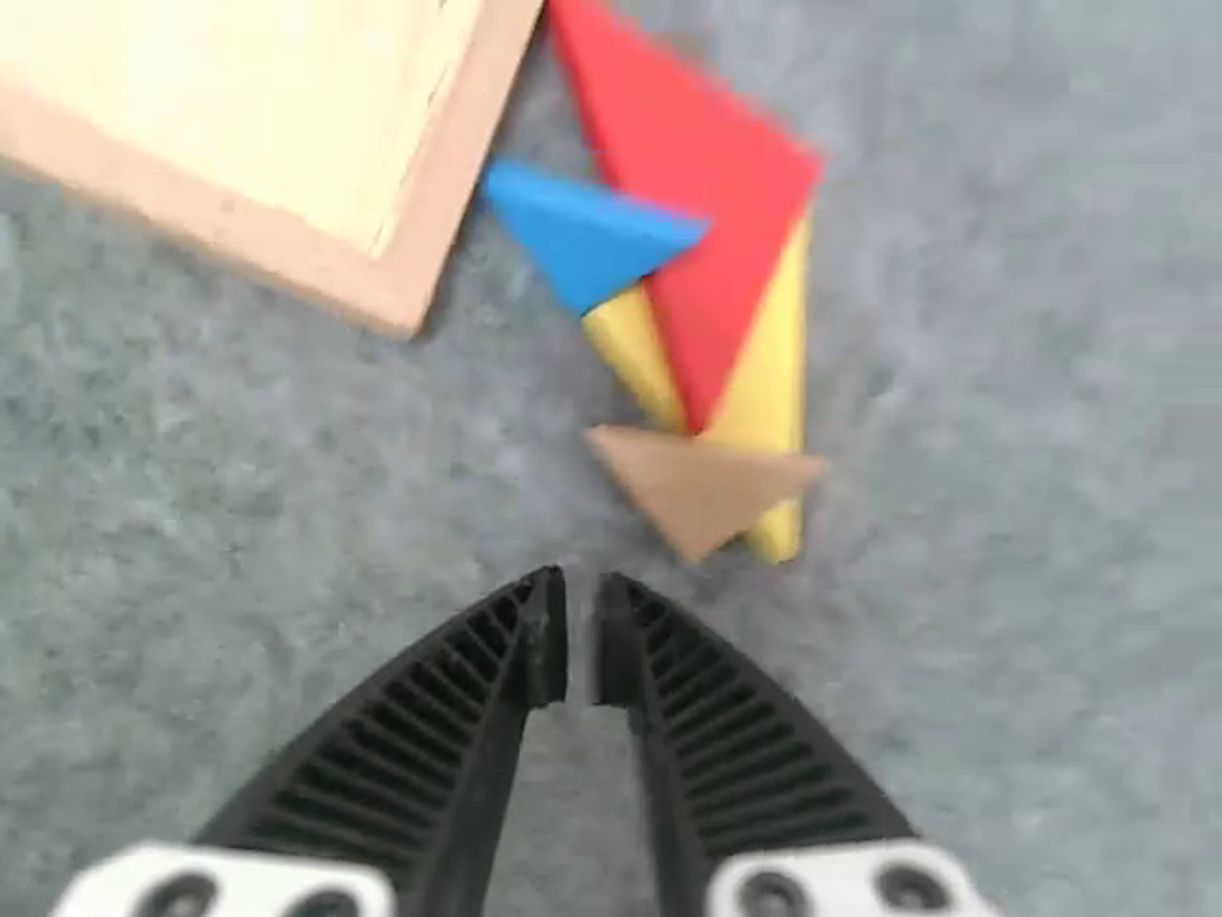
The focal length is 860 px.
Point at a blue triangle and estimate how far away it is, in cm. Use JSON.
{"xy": [573, 234], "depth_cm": 16.5}
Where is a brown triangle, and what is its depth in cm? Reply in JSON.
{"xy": [695, 488], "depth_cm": 17.6}
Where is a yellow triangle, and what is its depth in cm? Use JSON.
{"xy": [772, 383], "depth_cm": 18.8}
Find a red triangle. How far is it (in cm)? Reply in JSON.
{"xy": [680, 151], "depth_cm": 17.6}
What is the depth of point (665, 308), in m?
0.17
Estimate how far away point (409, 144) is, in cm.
16.4
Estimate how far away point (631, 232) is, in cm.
16.0
